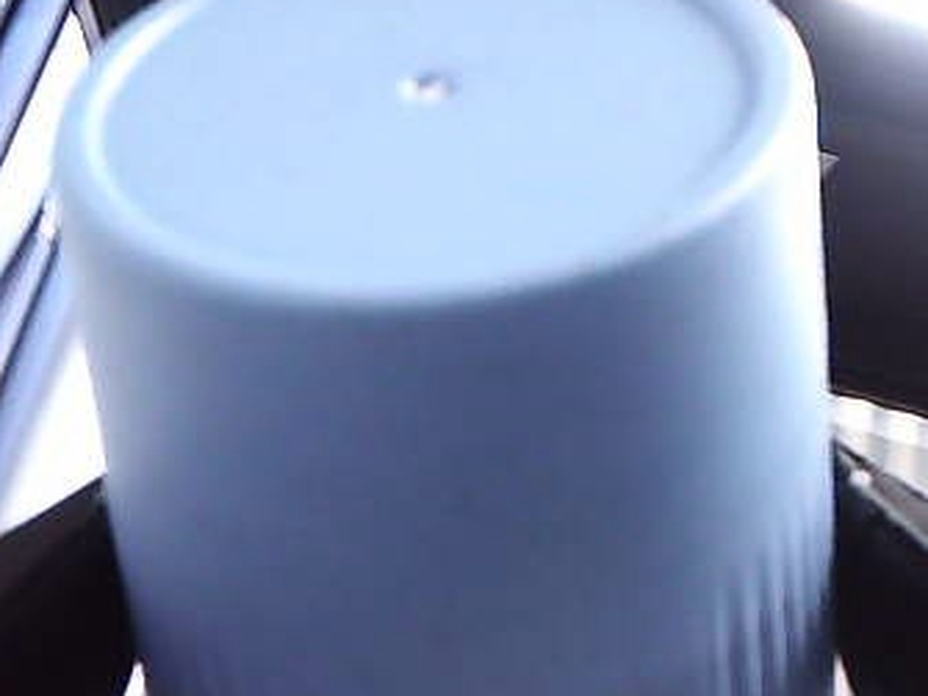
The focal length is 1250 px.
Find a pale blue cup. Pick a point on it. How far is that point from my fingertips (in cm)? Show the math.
Where the fingertips would meet: at (482, 488), depth: about 13.3 cm
Pale blue cup: at (441, 206), depth: about 8.3 cm
Forward = object depth - fingertip depth = 8.3 - 13.3 = -5.0 cm
Right of the fingertips: about -0.3 cm
Down from the fingertips: about -2.9 cm
Straight-line distance = sqrt(forward^2 + right^2 + down^2) = sqrt((-5.0)^2 + (-0.3)^2 + (-2.9)^2) = 5.8 cm
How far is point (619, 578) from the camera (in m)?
0.087
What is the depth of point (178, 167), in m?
0.088
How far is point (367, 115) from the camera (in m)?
0.092
